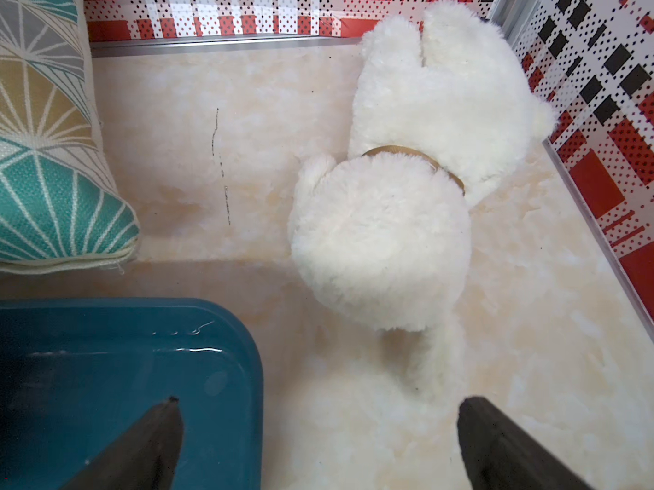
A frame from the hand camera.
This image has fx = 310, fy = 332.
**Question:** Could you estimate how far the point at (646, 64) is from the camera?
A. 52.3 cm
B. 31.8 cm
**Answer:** B

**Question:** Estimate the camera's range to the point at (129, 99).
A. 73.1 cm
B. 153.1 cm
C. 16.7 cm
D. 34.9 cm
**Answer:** D

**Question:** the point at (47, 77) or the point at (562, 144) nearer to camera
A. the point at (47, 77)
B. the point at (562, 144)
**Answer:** A

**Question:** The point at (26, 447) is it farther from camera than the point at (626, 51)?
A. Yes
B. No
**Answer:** B

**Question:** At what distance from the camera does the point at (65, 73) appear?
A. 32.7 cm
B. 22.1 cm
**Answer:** B

